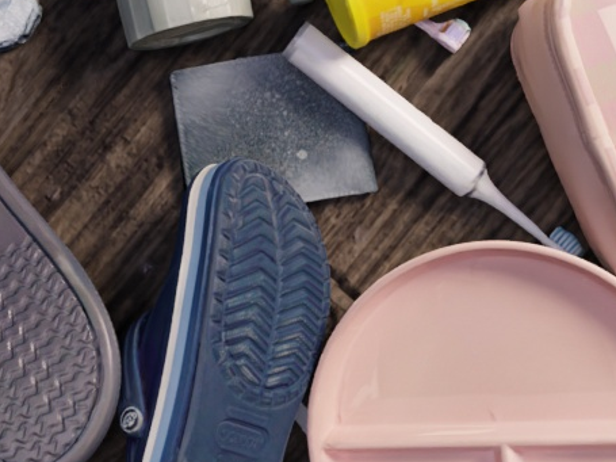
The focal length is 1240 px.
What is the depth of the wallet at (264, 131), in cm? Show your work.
Opposite edges: (175, 125), (367, 126)
Actual span ≈ 12.0 cm
Span in pixels = √((367 − 175)² + (126 − 125)²) = 192 px
Depth = focal length × actual span / span in pixels = 1240 × 12.0 / 192 = 77.5 cm
